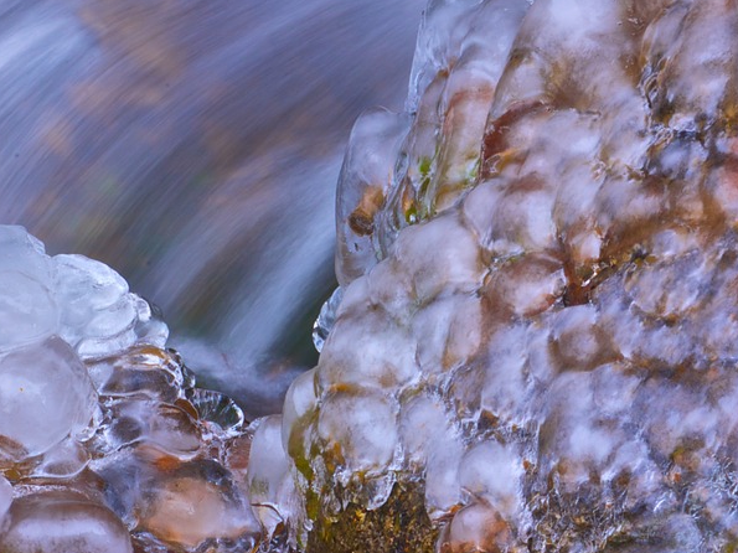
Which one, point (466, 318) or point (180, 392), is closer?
point (466, 318)

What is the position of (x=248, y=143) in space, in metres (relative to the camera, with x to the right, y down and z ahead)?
(-0.25, -0.28, 2.62)

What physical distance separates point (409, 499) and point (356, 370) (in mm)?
195

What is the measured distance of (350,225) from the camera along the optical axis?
2.21m

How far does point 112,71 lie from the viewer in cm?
264

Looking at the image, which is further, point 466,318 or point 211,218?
point 211,218

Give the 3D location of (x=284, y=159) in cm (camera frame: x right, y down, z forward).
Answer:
(-18, -25, 261)

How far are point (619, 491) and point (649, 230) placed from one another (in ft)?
1.06

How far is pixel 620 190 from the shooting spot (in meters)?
1.65

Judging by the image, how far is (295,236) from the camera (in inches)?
102

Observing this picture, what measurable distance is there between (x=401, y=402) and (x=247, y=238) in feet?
2.78

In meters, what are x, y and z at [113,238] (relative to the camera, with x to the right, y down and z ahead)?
(-0.54, -0.08, 2.61)

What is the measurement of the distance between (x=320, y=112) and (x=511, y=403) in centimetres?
109

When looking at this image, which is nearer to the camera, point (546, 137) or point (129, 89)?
point (546, 137)

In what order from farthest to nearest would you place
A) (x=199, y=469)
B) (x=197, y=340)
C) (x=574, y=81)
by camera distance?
(x=197, y=340), (x=199, y=469), (x=574, y=81)

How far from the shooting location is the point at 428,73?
82.5 inches

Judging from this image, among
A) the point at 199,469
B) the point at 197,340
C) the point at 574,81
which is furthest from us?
the point at 197,340

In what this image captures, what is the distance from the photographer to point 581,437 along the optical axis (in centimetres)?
162

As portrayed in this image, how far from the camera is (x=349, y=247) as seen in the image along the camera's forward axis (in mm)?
2225

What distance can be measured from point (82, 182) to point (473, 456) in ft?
4.07

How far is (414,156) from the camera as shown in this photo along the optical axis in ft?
6.63

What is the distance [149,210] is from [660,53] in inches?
50.9

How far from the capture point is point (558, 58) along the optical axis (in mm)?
1743
